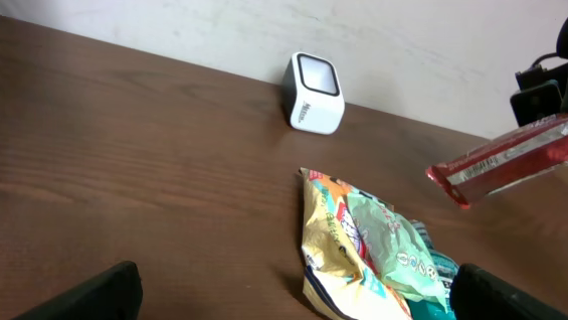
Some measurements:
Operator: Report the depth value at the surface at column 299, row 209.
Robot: About 38.5 cm
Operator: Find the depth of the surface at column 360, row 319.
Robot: About 24.9 cm
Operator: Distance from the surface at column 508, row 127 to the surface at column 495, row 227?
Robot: About 49.7 cm
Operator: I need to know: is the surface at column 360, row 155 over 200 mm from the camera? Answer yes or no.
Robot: Yes
